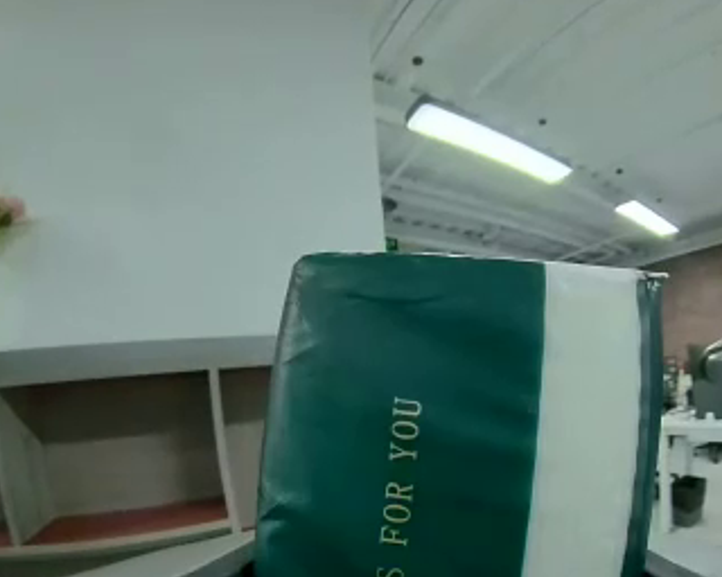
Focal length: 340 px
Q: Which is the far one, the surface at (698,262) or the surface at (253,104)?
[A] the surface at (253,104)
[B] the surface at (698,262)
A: B
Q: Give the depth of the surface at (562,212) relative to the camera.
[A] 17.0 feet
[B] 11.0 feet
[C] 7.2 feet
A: B
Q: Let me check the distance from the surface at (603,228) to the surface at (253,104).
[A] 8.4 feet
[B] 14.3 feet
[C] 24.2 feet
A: B
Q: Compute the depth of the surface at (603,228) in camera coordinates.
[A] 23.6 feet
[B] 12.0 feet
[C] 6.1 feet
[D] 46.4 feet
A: B
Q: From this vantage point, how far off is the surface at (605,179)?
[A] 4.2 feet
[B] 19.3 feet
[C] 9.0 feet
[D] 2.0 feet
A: C
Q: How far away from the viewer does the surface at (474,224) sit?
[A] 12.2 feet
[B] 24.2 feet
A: A
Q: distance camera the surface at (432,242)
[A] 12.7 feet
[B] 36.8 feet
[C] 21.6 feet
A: A
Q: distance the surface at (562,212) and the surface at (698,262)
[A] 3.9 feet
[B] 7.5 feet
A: B
